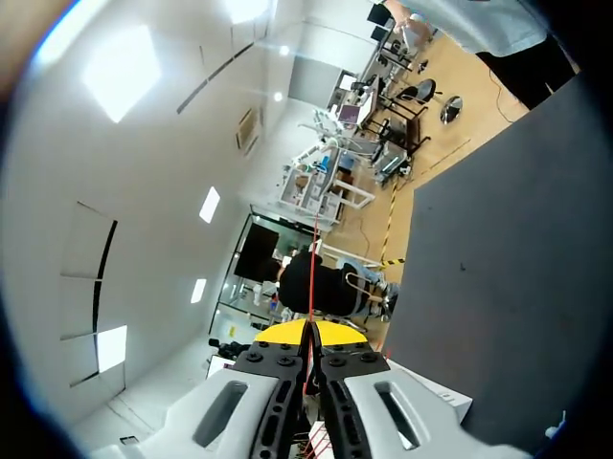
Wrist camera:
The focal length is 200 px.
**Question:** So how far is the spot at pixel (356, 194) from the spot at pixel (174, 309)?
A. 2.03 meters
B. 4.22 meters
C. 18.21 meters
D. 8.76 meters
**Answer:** B

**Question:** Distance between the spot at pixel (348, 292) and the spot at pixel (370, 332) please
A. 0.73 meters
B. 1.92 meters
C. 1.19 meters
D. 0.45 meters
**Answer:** A

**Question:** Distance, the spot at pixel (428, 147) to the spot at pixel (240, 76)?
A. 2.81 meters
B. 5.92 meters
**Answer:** A

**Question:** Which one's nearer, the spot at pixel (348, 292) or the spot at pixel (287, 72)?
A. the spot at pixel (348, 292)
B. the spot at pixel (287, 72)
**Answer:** A

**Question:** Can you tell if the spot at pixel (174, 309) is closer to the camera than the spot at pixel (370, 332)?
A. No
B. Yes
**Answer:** A

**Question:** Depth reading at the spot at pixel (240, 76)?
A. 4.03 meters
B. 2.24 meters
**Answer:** B

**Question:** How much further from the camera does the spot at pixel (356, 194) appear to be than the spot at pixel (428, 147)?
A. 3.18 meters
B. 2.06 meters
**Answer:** B

